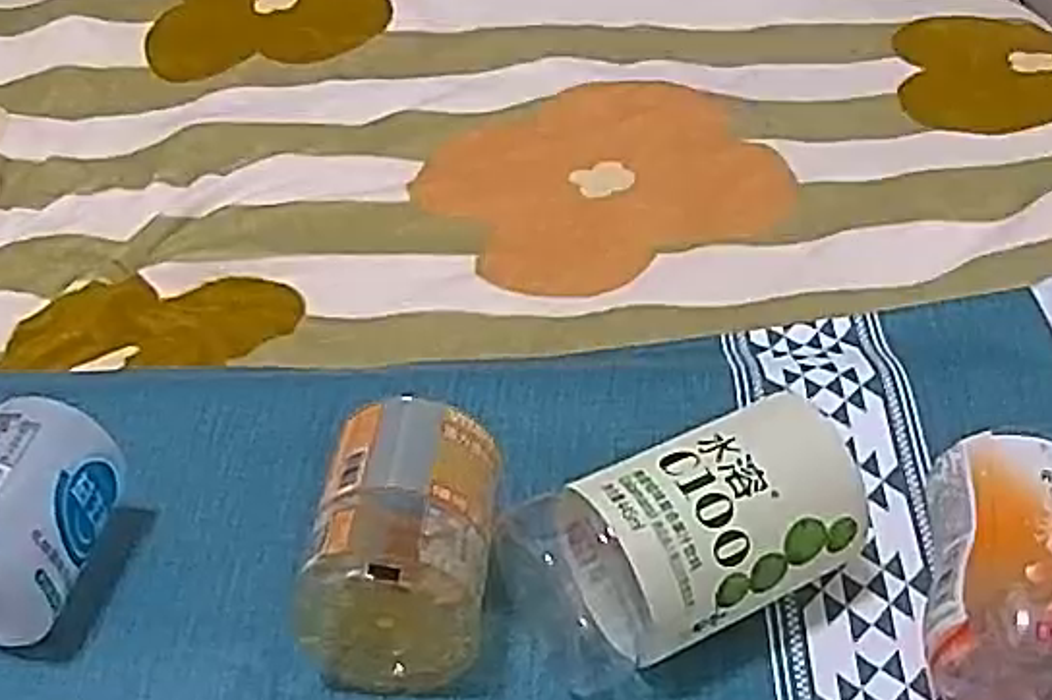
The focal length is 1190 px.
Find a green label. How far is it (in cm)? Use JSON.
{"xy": [704, 552], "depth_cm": 35.2}
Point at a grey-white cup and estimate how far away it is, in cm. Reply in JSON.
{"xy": [18, 523], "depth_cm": 36.2}
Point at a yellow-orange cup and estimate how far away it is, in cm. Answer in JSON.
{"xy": [399, 552], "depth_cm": 34.6}
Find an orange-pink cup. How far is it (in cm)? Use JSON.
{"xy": [1018, 584], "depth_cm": 33.4}
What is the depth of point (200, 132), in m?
0.983
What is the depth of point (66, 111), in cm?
103.1
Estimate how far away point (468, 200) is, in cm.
90.1
